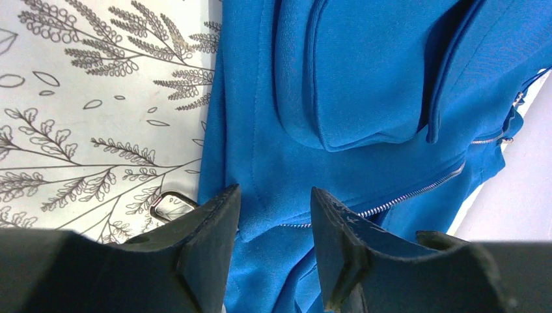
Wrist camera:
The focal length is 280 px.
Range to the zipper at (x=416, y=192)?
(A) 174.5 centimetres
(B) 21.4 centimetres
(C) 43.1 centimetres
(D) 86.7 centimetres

(B)

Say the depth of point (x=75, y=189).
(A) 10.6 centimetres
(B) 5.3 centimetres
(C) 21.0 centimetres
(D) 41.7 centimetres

(A)

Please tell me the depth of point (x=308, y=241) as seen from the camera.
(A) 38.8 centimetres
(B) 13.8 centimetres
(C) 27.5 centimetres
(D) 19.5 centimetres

(D)

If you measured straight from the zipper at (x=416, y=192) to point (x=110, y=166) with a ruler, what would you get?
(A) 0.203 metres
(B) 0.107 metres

(A)

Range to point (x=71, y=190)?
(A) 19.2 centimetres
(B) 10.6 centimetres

(B)

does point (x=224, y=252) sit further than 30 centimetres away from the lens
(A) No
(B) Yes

(A)

